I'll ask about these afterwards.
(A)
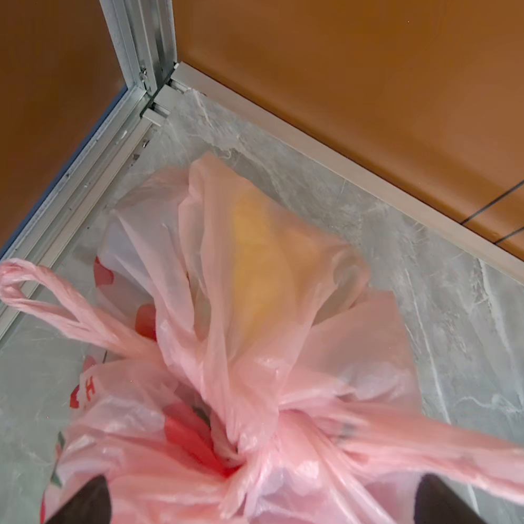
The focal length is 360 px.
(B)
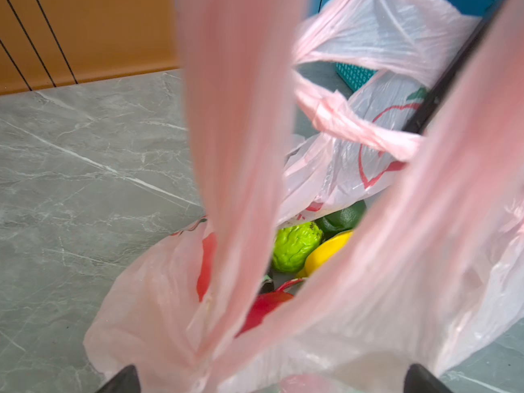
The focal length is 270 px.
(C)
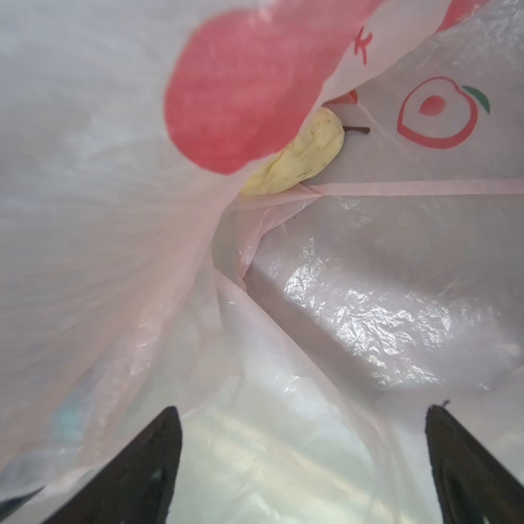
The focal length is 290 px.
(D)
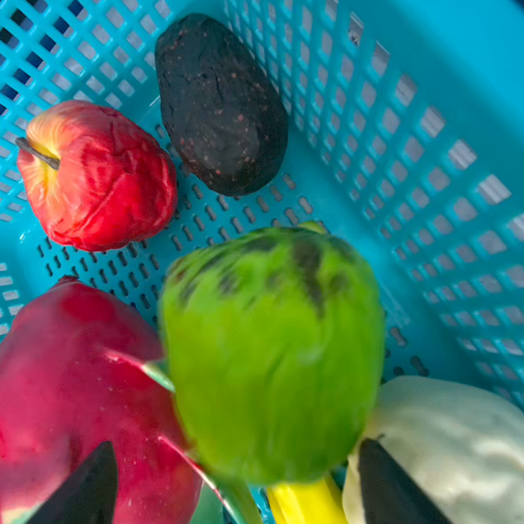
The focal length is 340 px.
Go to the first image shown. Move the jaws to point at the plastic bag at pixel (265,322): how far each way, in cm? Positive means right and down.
0.2, -0.1

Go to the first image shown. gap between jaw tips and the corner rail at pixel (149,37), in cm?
35.5

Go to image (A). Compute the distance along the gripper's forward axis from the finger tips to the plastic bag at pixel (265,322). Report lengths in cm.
8.2

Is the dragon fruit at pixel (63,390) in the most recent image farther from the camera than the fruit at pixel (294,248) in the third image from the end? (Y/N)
N

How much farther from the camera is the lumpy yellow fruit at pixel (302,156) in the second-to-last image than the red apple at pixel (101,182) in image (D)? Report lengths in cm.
5.5

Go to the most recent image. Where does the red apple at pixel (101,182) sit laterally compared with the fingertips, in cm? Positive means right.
-5.8

